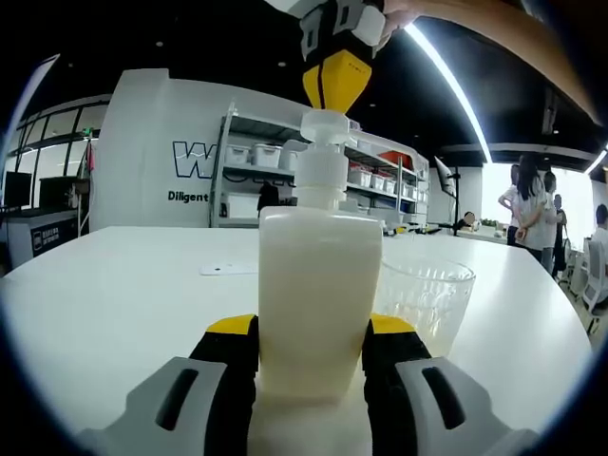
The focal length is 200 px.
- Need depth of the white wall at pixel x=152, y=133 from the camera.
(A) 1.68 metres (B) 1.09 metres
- (A) 1.68 metres
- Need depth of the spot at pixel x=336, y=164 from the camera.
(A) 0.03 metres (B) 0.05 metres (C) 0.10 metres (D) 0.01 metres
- (C) 0.10 metres
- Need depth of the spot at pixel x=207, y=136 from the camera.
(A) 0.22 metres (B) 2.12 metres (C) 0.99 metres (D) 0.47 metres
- (B) 2.12 metres
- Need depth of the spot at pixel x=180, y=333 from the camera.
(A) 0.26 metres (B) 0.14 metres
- (B) 0.14 metres
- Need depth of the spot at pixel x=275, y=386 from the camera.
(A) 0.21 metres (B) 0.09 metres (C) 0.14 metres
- (B) 0.09 metres
